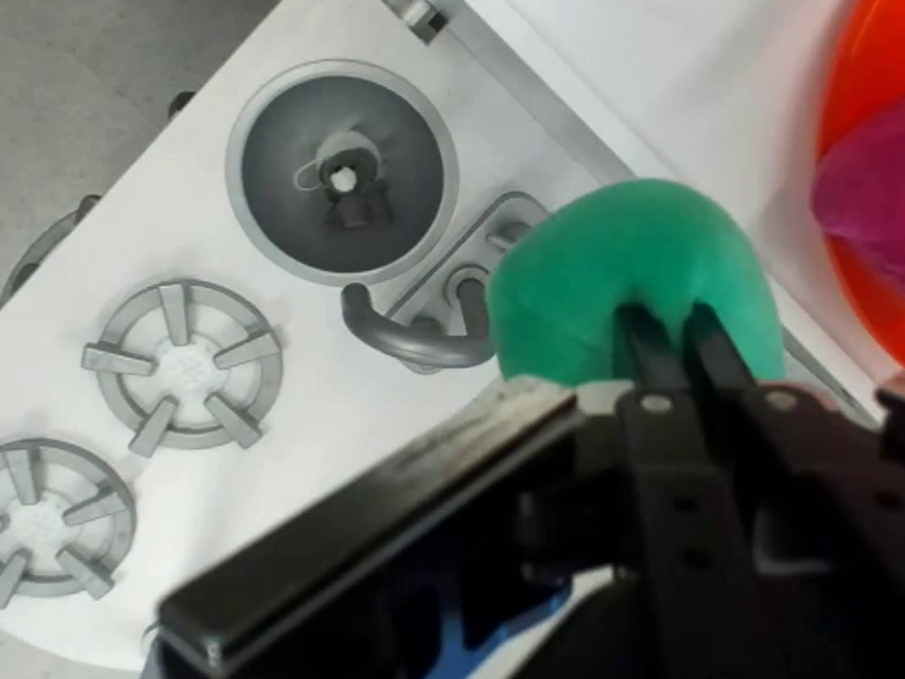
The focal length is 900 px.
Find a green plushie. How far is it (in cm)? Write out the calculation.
Location: (645, 246)
Edges: (489, 287), (765, 277)
Span in pixels = √((765 − 489)² + (287 − 277)²) = 276 px
True span ≈ 5.4 cm
Distance from the camera = focal length × true span / span in pixels = 900 × 5.4 / 276 = 17.6 cm
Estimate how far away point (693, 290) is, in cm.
16.3
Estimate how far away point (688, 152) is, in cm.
27.1
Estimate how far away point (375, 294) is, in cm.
66.4
